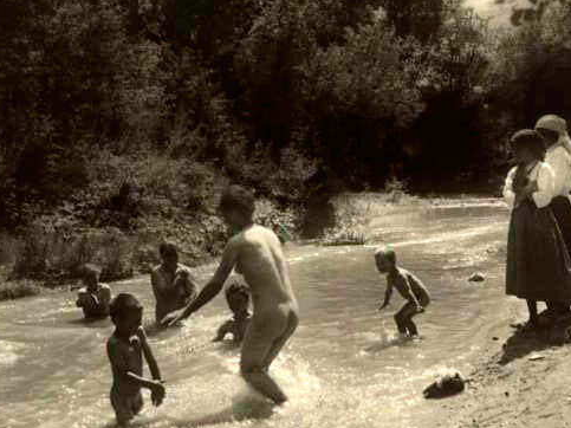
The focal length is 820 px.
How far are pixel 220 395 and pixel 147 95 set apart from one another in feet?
51.2

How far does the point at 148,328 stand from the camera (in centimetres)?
1032

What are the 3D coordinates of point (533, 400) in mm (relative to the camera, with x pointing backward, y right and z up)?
(-5661, 1688, -1268)

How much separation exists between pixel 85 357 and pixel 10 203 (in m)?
9.62

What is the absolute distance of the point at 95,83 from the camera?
20422 millimetres

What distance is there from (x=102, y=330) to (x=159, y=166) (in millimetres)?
9693

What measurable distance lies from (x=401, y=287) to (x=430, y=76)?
96.4 ft

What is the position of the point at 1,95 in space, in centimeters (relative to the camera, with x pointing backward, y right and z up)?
(-1864, -653, 273)

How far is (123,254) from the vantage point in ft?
53.4

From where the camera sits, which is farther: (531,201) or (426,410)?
(531,201)

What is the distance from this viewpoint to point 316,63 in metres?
29.8

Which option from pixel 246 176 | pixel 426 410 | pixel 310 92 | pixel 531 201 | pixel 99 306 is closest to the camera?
pixel 426 410

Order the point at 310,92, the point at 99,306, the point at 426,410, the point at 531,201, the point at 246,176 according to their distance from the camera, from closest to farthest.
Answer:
the point at 426,410 → the point at 531,201 → the point at 99,306 → the point at 246,176 → the point at 310,92

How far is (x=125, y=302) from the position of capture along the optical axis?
254 inches

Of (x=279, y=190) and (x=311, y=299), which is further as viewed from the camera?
(x=279, y=190)

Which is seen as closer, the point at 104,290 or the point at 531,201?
the point at 531,201

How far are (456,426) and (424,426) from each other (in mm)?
261

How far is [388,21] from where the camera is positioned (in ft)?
127

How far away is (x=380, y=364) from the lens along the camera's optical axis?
25.5 ft

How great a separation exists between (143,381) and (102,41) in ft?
51.1

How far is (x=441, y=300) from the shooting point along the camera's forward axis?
11.0m

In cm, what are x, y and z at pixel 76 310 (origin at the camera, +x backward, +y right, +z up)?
(-1255, -323, -149)

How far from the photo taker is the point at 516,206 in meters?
7.65
